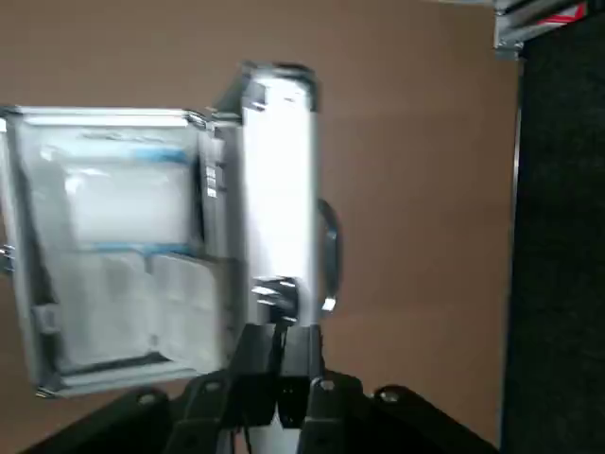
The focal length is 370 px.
- camera proximity the two-lobed triangular bandage at pixel column 146, row 303 vs the point at column 588, row 428: the two-lobed triangular bandage at pixel column 146, row 303
- camera proximity the flat medicine box at pixel column 128, row 202 vs the point at column 117, row 50: the flat medicine box at pixel column 128, row 202
- the point at column 169, row 87 observed depth: 41.8 cm
